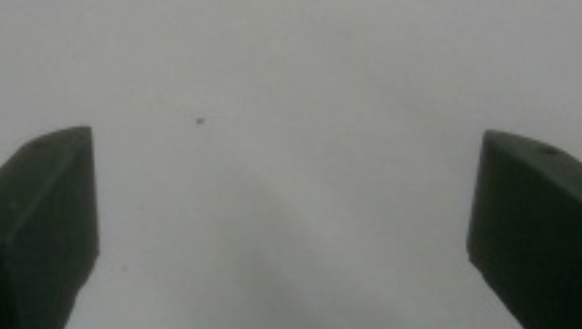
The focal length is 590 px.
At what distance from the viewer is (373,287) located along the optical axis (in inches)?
6.68

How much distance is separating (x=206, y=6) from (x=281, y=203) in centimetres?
8.6

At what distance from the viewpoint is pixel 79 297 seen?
6.42 inches

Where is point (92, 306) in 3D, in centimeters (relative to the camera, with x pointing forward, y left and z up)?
(16.2, 5.6, -4.0)

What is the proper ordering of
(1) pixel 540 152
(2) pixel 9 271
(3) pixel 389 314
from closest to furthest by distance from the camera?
(2) pixel 9 271 < (1) pixel 540 152 < (3) pixel 389 314

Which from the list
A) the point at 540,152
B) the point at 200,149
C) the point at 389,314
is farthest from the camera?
the point at 200,149

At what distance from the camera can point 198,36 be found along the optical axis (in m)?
0.211

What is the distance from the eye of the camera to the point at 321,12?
21.9 cm

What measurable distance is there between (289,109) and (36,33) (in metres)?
0.100

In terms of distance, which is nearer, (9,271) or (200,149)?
(9,271)

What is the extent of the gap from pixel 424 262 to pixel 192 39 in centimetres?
11.0

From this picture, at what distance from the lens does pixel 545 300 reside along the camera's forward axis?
0.087m

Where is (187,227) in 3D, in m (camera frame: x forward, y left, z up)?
(0.175, 0.031, -0.019)

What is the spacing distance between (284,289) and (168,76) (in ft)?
0.276

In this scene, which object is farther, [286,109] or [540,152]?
[286,109]

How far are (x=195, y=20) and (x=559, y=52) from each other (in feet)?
0.427

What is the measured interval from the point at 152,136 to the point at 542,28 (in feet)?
0.476

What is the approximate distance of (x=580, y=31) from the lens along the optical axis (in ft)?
0.717

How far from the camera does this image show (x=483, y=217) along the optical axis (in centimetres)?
10.1

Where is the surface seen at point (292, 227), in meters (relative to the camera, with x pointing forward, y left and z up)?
(0.177, 0.000, -0.019)

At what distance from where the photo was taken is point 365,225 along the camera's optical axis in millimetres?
179

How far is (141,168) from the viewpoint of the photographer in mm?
184

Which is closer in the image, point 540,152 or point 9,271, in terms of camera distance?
point 9,271
